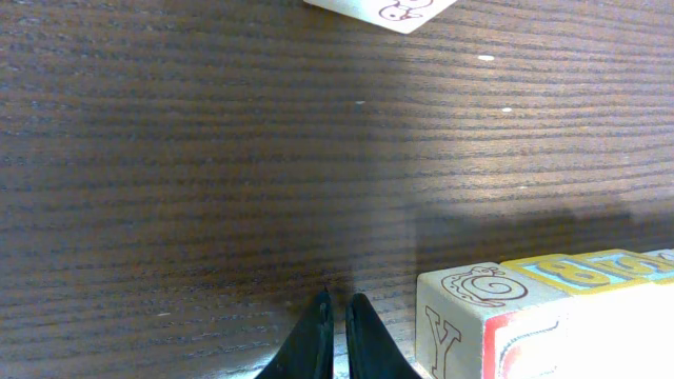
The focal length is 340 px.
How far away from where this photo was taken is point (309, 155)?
0.296 feet

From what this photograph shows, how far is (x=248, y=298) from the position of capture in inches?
3.51

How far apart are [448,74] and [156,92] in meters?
0.078

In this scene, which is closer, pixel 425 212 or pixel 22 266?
pixel 22 266

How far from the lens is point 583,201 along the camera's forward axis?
4.86 inches

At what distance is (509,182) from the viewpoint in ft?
0.367

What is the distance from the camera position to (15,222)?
0.072 meters

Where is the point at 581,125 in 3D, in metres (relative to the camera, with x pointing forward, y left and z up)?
(0.119, -0.085, 0.023)

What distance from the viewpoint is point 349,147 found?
9.3cm

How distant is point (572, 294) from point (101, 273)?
0.379 ft

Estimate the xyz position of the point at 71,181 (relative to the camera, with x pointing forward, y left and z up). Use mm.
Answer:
(75, 59, 2)

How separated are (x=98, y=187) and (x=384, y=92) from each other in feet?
0.244

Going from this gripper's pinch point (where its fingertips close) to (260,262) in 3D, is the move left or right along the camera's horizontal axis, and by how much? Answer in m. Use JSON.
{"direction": "left", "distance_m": 0.020}

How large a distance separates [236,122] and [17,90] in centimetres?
4.4

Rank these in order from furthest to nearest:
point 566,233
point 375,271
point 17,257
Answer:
point 566,233 → point 375,271 → point 17,257

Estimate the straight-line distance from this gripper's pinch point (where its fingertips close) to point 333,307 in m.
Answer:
0.002

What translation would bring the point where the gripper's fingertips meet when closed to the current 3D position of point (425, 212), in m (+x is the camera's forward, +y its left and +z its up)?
(0.008, -0.027, 0.027)

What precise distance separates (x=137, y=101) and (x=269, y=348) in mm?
70

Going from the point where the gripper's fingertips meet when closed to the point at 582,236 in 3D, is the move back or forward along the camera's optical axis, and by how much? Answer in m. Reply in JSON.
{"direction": "forward", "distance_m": 0.030}

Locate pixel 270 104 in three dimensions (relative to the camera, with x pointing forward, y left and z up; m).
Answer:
(0.086, 0.017, 0.022)

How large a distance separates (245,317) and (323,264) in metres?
0.025

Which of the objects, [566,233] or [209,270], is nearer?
[209,270]

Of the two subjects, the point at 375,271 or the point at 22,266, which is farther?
the point at 375,271

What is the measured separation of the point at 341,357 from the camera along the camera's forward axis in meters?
0.099

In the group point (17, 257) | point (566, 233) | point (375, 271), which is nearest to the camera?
point (17, 257)

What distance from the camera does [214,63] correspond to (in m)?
0.081

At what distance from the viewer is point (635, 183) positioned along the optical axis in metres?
0.131
